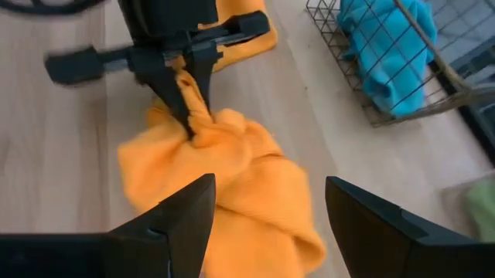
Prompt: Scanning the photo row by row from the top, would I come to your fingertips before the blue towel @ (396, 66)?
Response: No.

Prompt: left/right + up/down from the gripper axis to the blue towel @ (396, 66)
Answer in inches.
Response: Right: 6.6 inches, then up: 1.3 inches.

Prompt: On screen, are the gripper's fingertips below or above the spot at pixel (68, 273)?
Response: Above.

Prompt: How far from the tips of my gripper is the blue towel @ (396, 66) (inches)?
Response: About 11.1 inches.

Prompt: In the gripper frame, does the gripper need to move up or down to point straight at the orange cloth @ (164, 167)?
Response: Down.

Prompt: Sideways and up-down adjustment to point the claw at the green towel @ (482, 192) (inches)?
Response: Right: 11.3 inches, then down: 4.7 inches.

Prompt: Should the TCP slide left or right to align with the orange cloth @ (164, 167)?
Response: Left.

